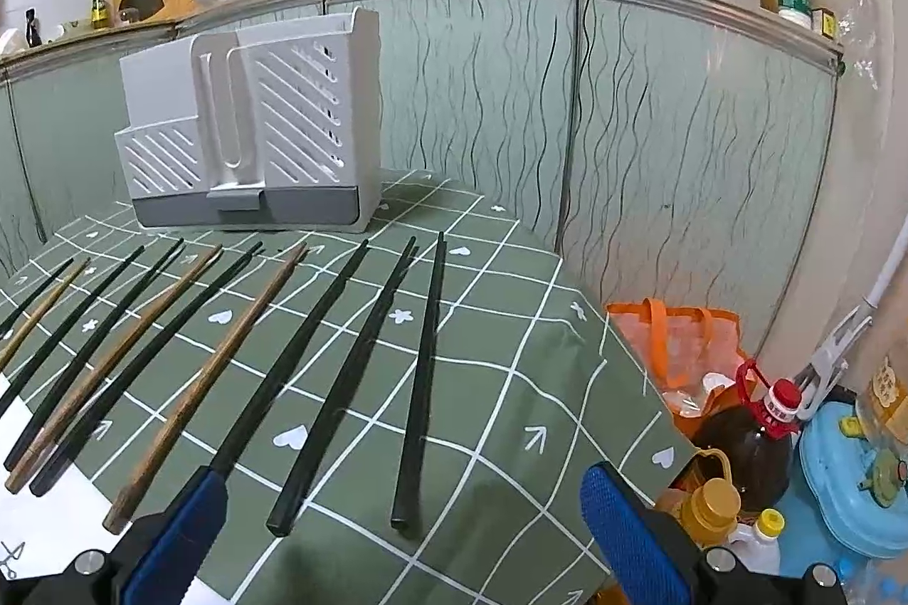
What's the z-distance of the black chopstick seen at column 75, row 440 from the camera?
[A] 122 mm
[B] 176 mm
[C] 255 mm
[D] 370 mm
[B] 176 mm
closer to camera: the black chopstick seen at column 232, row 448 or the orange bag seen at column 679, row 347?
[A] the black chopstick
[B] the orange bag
[A] the black chopstick
